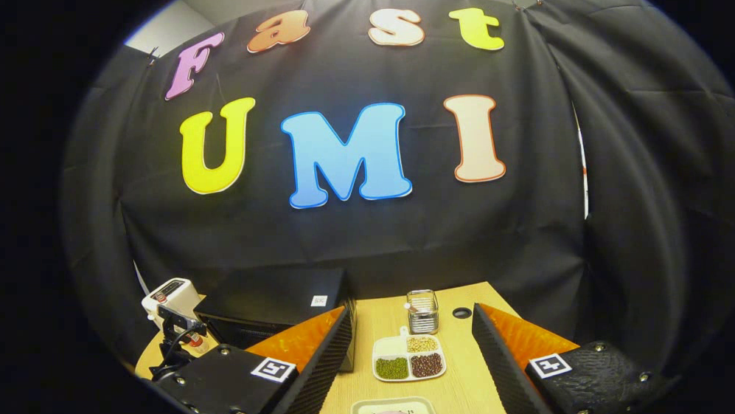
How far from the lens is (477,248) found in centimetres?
64.4

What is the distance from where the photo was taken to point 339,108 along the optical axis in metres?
0.571

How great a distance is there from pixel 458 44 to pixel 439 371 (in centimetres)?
97.3

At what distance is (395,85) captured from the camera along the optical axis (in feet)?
1.814

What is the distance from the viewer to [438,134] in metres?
0.576

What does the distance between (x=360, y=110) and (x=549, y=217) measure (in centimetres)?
67.5

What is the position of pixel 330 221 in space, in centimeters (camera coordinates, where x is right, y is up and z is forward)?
(-10.2, -4.5, 64.2)

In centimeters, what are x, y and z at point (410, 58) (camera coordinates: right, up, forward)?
(9.9, 47.7, 53.4)

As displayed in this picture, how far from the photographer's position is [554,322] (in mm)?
588

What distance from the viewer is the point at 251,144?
0.597 m

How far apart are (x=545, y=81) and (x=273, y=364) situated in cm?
91.4

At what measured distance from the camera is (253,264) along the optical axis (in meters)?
0.683

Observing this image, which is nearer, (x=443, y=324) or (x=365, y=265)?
(x=443, y=324)

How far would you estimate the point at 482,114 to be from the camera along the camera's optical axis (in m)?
0.556

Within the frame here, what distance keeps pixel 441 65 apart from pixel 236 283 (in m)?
0.880

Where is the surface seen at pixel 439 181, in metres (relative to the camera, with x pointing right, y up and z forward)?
(0.189, 0.079, 0.603)

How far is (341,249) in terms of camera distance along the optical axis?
0.659 metres

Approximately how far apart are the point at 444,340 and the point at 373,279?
29.8cm

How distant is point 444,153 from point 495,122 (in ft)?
0.629
